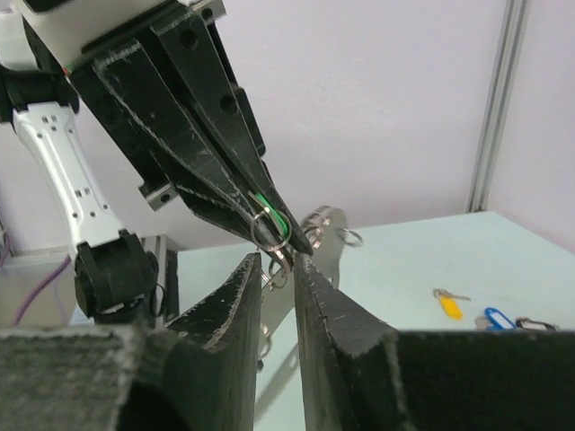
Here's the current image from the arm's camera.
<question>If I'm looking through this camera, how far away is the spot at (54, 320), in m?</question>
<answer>0.547 m</answer>
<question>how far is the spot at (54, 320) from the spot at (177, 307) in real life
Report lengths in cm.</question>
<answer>17.5 cm</answer>
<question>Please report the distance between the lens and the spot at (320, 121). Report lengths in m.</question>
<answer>0.772 m</answer>
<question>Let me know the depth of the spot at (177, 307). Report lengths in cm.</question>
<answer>57.7 cm</answer>
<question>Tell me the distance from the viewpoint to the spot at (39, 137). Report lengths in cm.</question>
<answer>44.2 cm</answer>
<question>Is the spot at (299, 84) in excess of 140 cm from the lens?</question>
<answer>no</answer>
